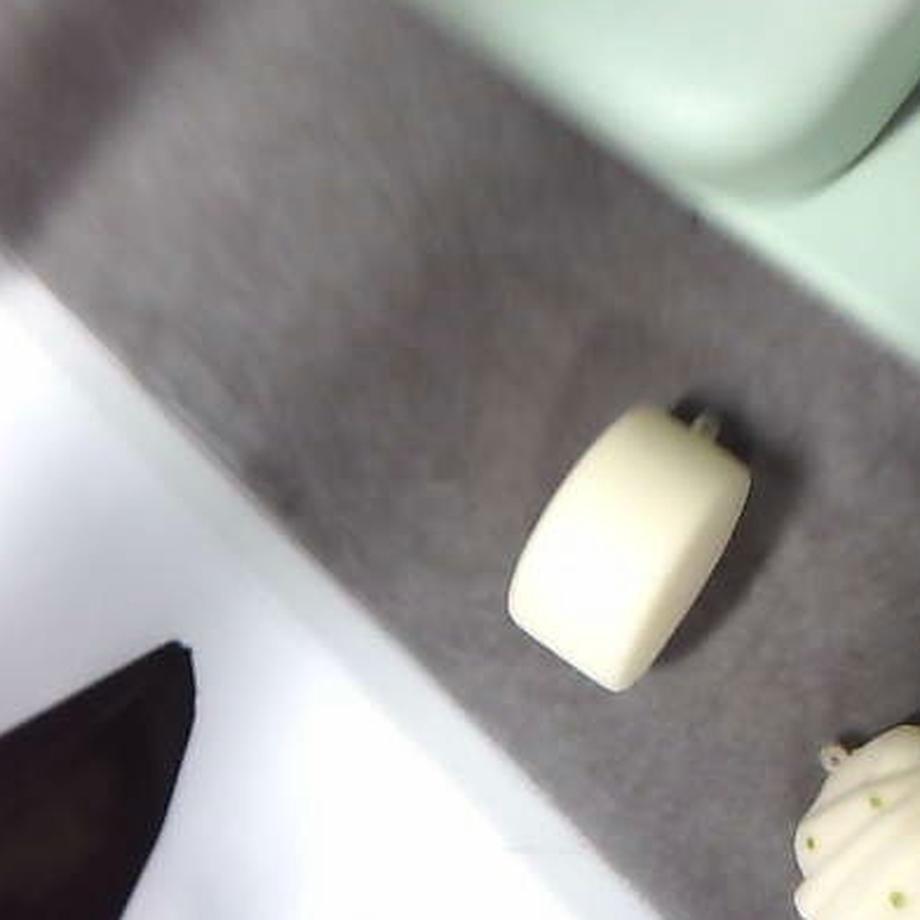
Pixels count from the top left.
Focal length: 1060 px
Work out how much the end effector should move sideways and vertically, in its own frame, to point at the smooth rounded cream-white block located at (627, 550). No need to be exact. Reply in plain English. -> The sideways and vertical offset from the gripper's axis to the smooth rounded cream-white block located at (627, 550) is 1 centimeter to the right and 4 centimeters down.
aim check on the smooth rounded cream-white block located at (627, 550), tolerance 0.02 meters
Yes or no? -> no
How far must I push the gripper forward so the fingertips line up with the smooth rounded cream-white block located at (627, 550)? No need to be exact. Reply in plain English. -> Only counting the approach direction, the smooth rounded cream-white block located at (627, 550) is forward of the fingertip plane by 10 centimeters.
